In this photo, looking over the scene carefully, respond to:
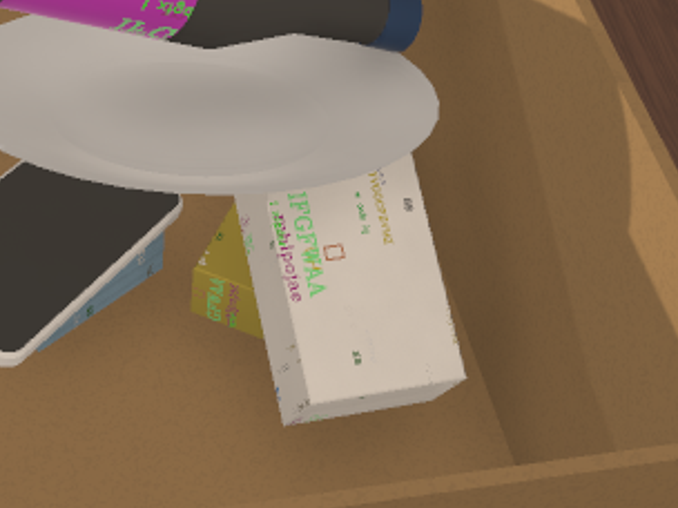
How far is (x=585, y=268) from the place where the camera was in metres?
0.659

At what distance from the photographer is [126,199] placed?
0.768 meters

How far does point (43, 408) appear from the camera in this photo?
2.478 ft

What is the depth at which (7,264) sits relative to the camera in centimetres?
71.5

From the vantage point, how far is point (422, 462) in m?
0.760

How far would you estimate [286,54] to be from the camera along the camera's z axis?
2.571 ft
